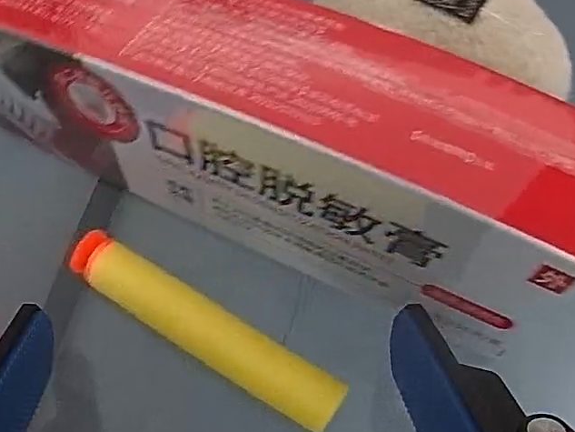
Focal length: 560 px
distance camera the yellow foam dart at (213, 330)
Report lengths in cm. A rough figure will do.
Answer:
12 cm
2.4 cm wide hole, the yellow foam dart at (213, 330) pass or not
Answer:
yes
